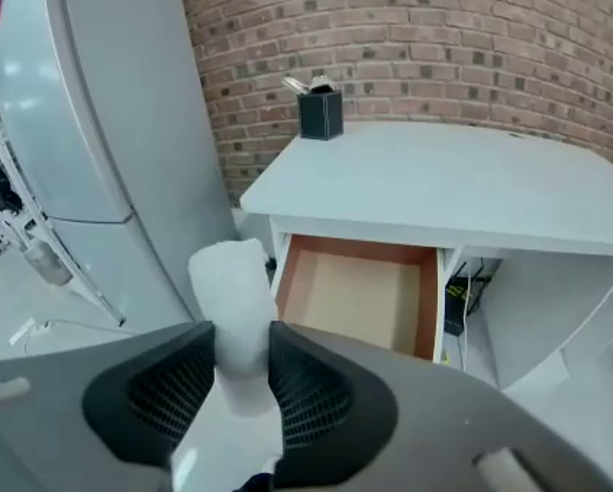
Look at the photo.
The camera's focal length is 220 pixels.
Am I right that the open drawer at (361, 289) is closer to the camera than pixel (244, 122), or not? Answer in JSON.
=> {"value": true}
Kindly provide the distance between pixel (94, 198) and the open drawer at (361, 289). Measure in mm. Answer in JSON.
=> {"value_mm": 629}
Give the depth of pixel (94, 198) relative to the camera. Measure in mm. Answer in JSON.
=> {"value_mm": 331}
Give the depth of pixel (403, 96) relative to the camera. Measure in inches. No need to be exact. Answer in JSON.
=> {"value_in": 25}
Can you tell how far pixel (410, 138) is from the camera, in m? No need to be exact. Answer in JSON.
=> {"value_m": 0.53}
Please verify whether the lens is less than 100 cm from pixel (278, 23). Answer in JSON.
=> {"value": true}
